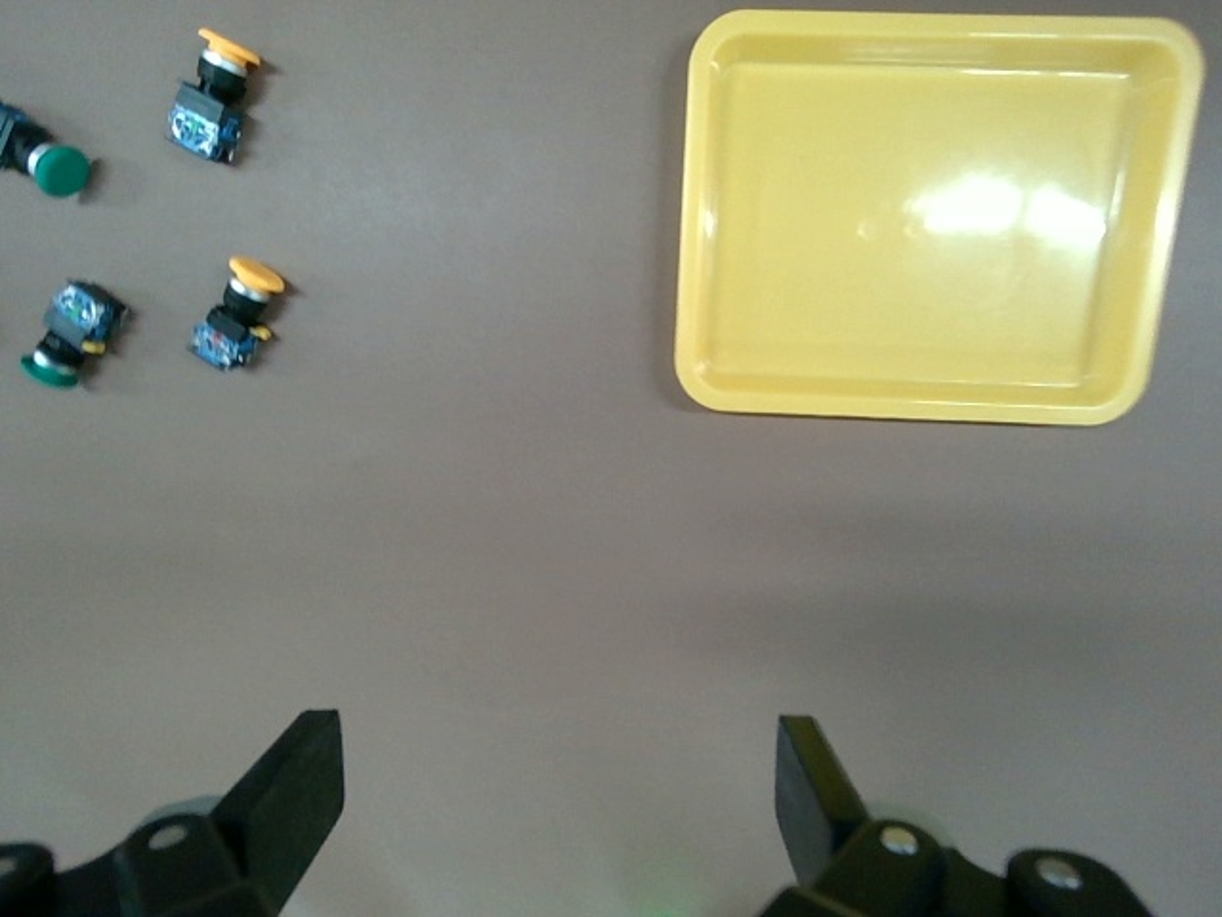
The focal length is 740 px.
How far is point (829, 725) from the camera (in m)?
0.61
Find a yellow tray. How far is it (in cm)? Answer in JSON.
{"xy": [919, 211], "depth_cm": 52.4}
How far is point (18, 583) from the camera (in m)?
0.61
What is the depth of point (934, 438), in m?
0.55
